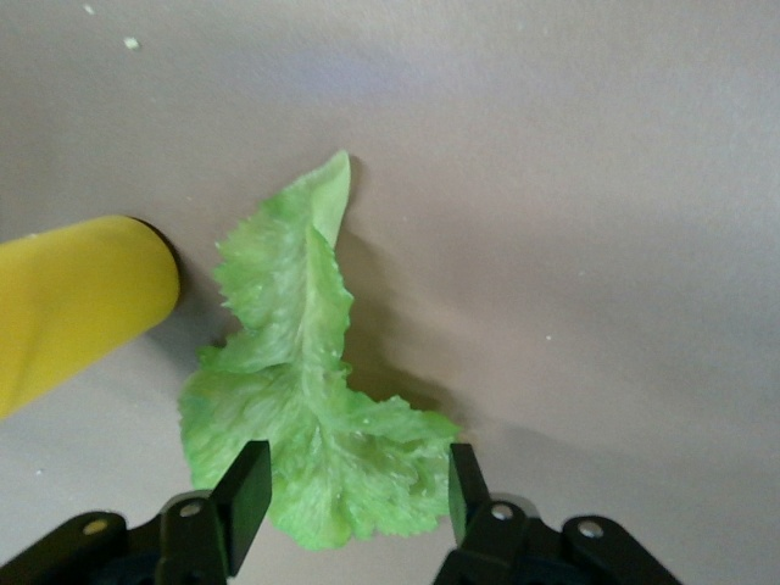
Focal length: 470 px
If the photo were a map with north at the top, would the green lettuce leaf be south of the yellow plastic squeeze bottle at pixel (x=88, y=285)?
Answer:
yes
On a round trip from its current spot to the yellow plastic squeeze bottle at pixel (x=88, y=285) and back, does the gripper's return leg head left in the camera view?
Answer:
no
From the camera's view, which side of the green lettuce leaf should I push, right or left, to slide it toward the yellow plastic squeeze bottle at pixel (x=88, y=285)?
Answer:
right
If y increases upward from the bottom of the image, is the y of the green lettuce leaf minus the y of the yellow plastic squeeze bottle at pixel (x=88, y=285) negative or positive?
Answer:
negative
